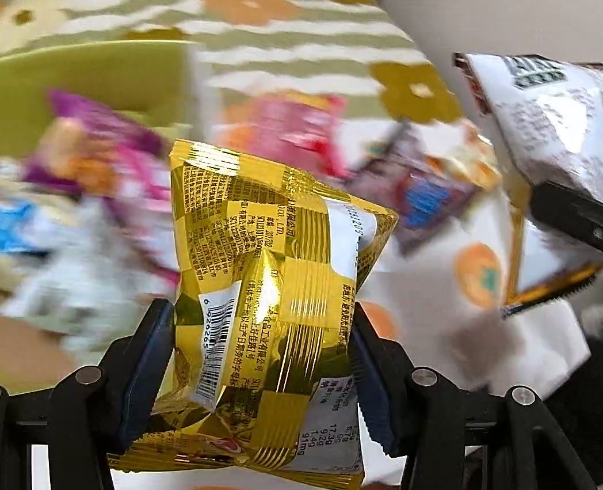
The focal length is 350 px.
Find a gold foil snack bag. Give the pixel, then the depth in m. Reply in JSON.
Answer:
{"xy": [268, 293], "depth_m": 0.091}

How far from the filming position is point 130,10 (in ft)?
2.69

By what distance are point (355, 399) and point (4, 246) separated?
0.955ft

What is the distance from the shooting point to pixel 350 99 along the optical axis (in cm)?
84.0

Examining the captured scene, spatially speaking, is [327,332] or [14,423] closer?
[14,423]

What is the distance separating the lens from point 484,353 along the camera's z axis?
370 millimetres

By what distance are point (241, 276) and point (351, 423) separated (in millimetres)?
55

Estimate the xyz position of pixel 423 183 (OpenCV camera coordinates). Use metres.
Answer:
(0.138, -0.066, 0.378)

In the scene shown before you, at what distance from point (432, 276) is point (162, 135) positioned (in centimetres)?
36.5

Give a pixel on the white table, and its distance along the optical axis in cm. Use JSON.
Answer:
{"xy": [488, 223], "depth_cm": 46.8}

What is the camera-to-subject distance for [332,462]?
0.314 ft

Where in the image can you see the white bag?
(557, 136)

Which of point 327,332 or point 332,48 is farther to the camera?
point 332,48

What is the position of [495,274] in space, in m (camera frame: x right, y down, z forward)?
(0.266, 0.044, 0.431)

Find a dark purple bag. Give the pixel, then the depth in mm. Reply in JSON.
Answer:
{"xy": [418, 195], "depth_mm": 378}

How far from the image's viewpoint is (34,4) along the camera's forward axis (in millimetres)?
698

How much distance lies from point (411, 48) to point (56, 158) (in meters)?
1.13

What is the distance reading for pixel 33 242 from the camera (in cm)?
23.2

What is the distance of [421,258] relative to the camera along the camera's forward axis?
41.9 cm

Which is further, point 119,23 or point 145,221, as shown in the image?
point 119,23

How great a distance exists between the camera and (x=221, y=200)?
0.338ft

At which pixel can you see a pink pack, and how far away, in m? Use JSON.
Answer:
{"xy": [292, 132], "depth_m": 0.367}
